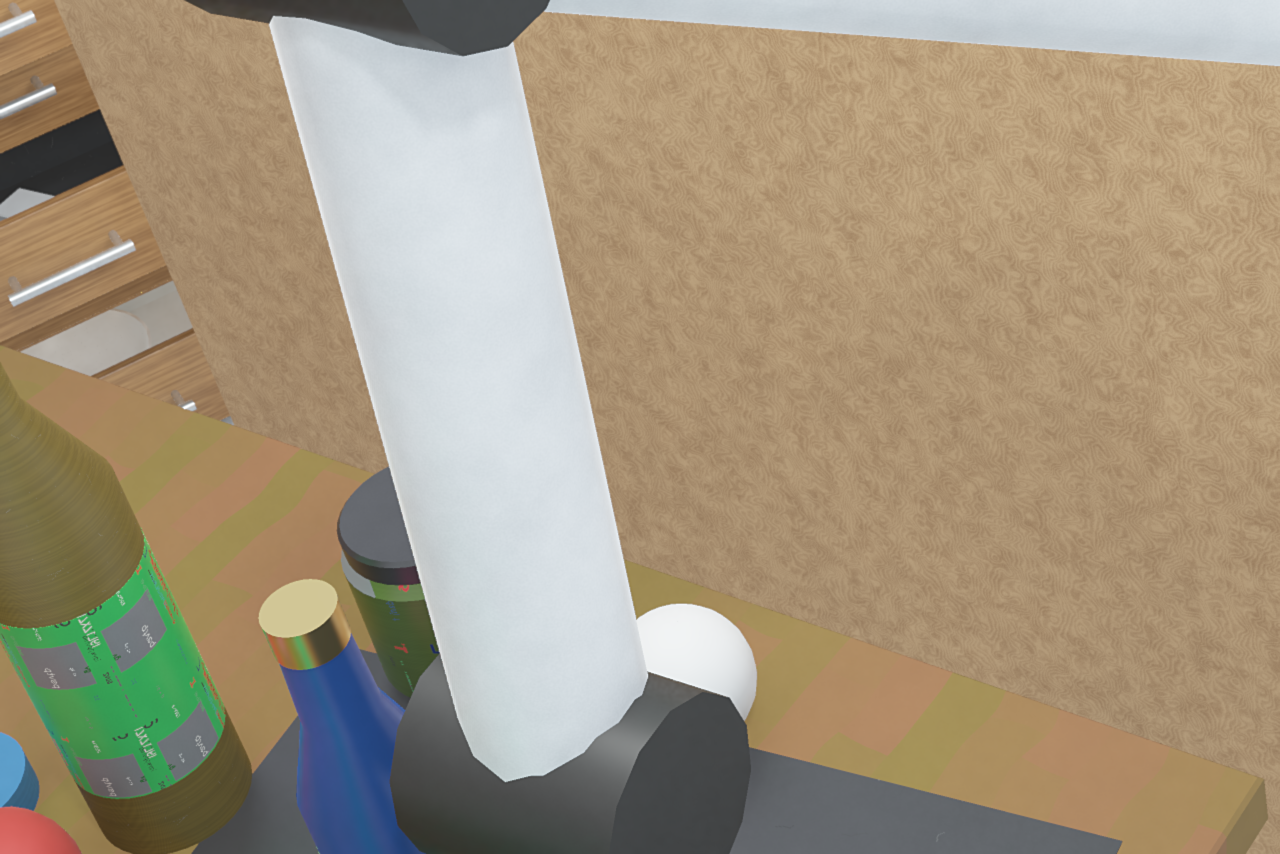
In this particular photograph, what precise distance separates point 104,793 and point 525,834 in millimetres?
350

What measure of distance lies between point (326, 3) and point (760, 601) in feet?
3.955

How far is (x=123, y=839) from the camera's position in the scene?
1.181m

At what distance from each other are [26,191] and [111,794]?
126.2 cm

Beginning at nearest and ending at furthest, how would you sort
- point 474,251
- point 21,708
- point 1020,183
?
point 474,251 < point 21,708 < point 1020,183

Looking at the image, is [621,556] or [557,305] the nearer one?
[557,305]

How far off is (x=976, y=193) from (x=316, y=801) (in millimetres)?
639

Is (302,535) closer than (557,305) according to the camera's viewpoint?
No

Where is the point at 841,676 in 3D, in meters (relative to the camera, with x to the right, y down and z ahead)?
(0.092, 0.114, 1.173)

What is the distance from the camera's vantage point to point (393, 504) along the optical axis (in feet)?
3.897

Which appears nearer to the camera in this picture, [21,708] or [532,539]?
[532,539]

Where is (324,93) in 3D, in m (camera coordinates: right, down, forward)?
(-0.090, -0.095, 0.728)

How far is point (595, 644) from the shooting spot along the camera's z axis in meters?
0.849

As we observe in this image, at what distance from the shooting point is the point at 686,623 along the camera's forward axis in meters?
1.126

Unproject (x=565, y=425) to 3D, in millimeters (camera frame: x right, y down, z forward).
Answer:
(-23, 0, 807)

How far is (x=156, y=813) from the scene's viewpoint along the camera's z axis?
116.5 centimetres

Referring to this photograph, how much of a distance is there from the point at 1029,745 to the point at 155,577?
389 millimetres

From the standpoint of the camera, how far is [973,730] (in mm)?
1130

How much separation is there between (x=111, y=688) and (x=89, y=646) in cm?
2.6

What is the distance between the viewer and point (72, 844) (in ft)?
3.731

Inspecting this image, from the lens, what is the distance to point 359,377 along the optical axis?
6.571ft

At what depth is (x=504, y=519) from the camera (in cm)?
80.9

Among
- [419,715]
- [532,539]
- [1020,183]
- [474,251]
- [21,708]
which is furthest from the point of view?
[1020,183]
